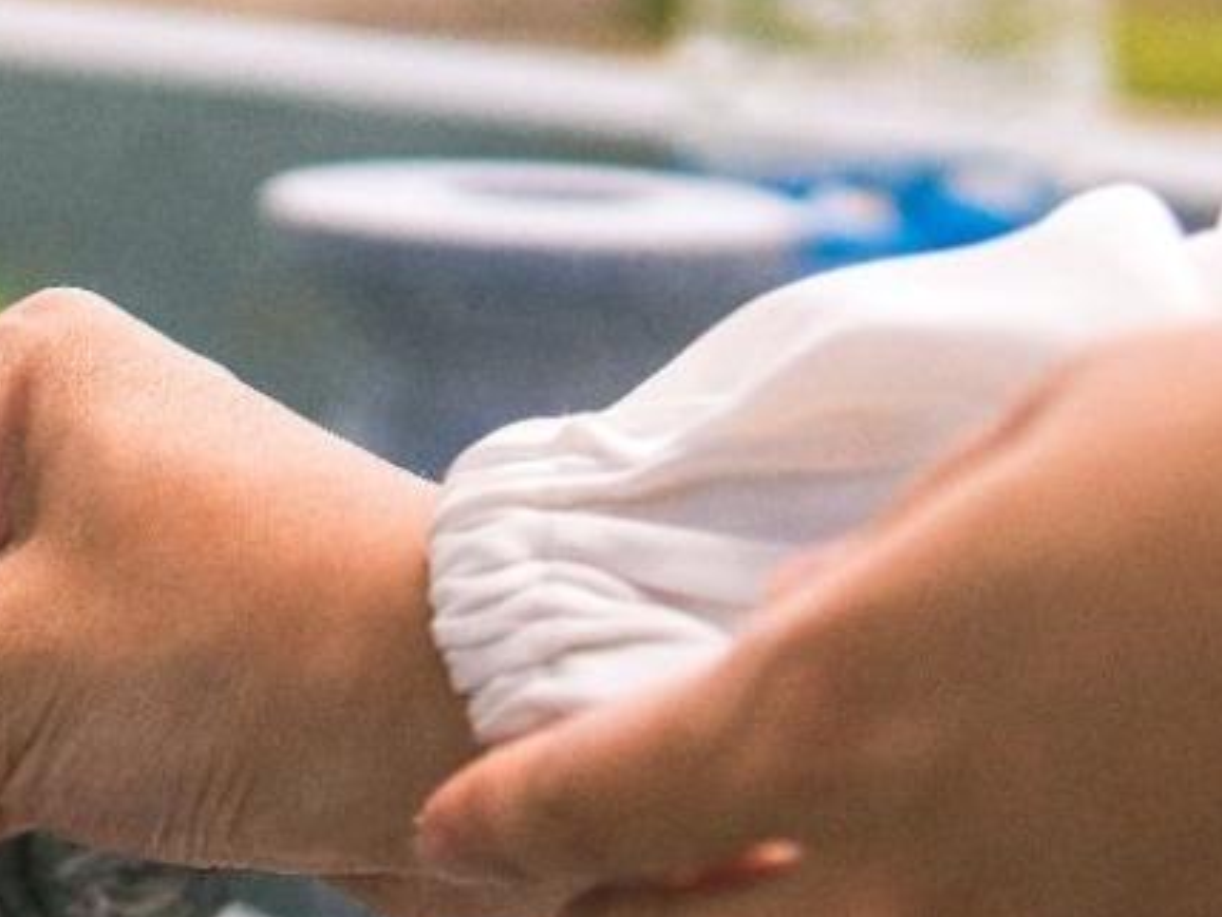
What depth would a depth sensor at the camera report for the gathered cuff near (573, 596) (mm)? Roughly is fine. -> 785
